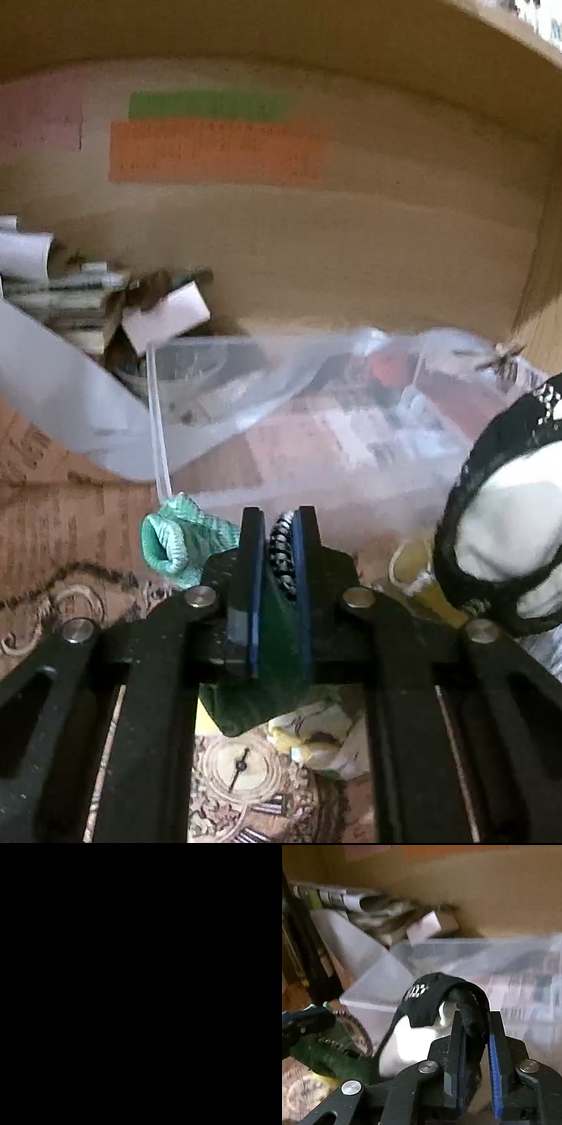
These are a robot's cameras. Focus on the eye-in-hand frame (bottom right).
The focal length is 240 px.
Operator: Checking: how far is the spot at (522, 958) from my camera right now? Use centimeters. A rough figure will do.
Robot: 32 centimeters.
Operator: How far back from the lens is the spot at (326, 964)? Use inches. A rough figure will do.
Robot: 18 inches.
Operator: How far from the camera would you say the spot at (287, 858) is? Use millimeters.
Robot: 460 millimeters.
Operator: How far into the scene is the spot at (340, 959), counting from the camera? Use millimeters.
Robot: 440 millimeters.
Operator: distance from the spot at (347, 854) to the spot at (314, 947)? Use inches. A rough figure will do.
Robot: 10 inches.
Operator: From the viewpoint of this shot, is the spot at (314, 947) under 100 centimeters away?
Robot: Yes.
